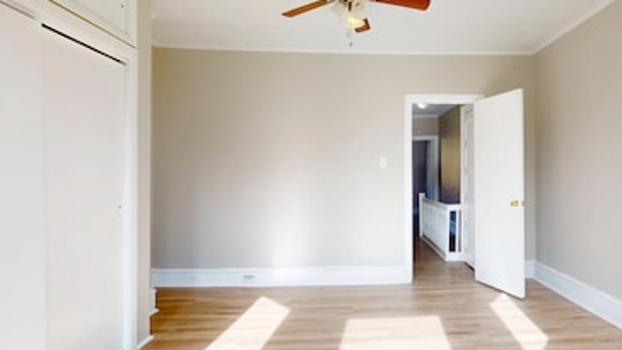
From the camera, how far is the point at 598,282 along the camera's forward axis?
274cm

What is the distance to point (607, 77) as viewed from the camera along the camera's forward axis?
2.60 m

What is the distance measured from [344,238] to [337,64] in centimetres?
188

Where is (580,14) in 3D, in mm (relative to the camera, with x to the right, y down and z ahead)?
(2275, -1355, 2841)

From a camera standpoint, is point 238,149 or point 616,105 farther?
point 238,149

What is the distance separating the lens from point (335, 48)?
13.3 feet

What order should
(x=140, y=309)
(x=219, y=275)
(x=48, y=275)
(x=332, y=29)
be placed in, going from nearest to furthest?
(x=48, y=275) < (x=140, y=309) < (x=332, y=29) < (x=219, y=275)

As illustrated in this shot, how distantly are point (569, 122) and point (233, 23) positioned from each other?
125 inches

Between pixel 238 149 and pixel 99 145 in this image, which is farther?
pixel 238 149

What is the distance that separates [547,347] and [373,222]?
2.09m

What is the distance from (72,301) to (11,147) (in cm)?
92

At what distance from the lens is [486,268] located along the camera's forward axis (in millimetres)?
3780

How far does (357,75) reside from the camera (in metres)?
4.11

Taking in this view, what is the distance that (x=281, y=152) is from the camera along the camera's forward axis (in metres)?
4.21

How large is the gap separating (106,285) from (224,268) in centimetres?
170

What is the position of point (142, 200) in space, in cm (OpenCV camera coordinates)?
(-110, 17, 293)

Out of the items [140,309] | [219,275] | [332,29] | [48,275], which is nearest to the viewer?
[48,275]

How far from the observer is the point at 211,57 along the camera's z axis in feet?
14.0

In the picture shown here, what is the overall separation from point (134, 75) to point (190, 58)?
1.59 metres

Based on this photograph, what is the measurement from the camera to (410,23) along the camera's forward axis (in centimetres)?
325

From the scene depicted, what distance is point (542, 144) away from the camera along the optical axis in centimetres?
368

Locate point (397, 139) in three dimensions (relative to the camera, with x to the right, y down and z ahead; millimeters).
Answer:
(985, -392, 4063)
